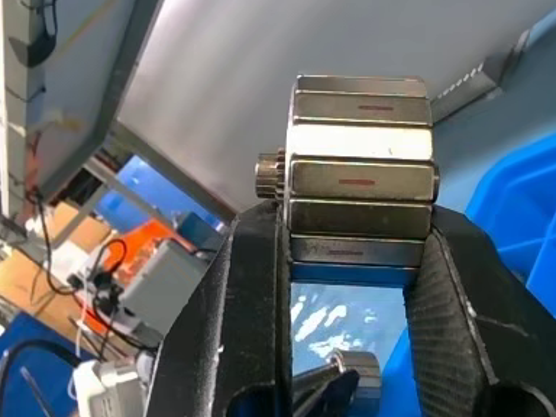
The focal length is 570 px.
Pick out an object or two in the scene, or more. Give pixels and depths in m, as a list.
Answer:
- faceted metal roller (358,174): 0.087 m

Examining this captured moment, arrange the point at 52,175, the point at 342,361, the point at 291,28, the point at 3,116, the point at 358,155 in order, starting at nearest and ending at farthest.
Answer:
the point at 358,155, the point at 342,361, the point at 3,116, the point at 291,28, the point at 52,175

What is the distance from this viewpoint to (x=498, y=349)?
0.211ft

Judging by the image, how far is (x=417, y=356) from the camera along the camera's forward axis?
8.6 cm

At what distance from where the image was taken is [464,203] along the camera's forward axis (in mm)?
526

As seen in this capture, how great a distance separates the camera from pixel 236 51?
86.2 centimetres

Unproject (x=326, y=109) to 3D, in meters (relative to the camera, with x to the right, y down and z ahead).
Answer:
(0.008, -0.016, 0.093)

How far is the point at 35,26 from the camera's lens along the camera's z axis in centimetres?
46.8

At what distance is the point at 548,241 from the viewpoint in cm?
30.9

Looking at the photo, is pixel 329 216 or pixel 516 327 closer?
pixel 516 327

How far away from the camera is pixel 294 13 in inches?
30.16

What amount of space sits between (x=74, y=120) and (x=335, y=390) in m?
0.728

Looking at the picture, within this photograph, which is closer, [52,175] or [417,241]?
[417,241]

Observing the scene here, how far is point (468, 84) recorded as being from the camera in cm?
68.3

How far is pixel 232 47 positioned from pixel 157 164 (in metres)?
0.373

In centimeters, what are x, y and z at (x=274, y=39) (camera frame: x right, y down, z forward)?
(-0.4, -24.5, 81.5)

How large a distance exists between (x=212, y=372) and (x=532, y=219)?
1.142 ft

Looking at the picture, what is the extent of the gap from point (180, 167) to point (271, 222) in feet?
3.687
